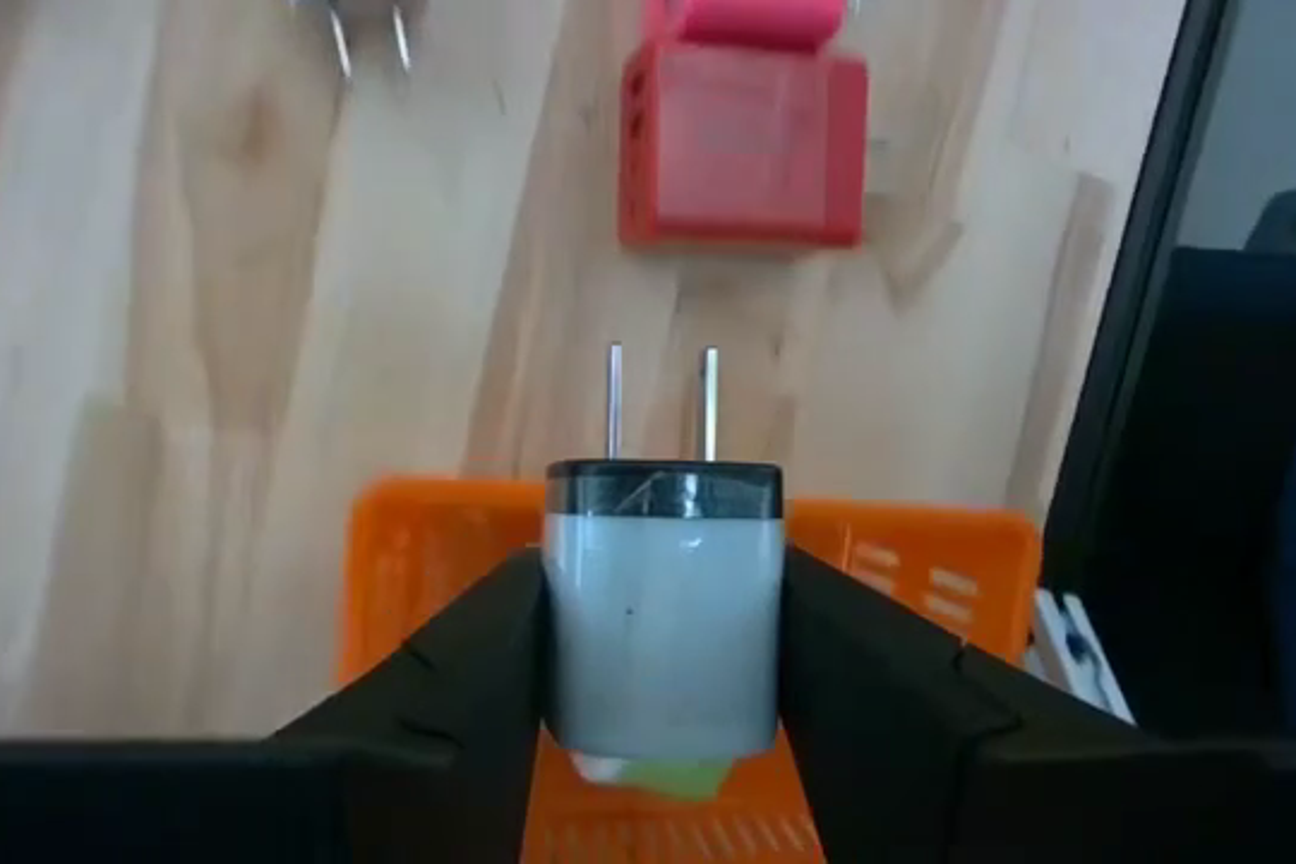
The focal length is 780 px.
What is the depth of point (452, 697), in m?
0.064
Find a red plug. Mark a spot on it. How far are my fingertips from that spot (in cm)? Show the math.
Where the fingertips would meet: at (662, 575), depth ≈ 11.0 cm
Red plug: at (740, 118), depth ≈ 17.7 cm
Ahead = object depth - fingertip depth = 17.7 - 11.0 = 6.7 cm
Right of the fingertips ≈ 2.4 cm
Down from the fingertips ≈ -9.2 cm
Distance = √(ahead² + right² + down²) = √(6.7² + 2.4² + (-9.2)²) = 11.6 cm
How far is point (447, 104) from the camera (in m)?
0.185
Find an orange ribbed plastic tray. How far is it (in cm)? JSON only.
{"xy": [954, 560], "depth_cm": 17.7}
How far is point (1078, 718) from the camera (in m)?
0.061
